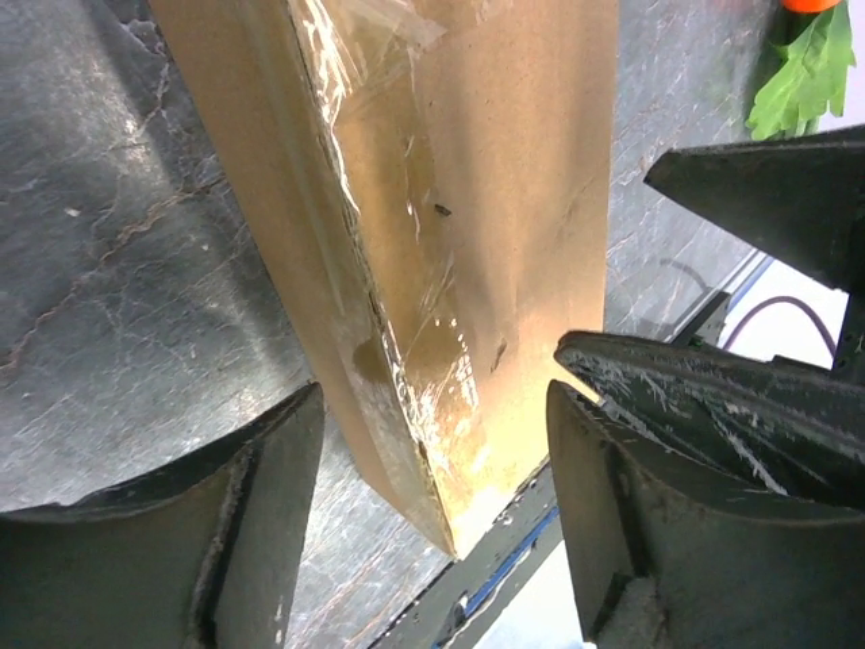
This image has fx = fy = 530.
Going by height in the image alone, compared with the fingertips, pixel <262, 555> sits lower.
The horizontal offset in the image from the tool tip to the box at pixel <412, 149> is 0.3 centimeters to the left.
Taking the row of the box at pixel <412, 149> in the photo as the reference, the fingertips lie below it.
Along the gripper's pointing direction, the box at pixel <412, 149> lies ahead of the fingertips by 0.9 centimeters.
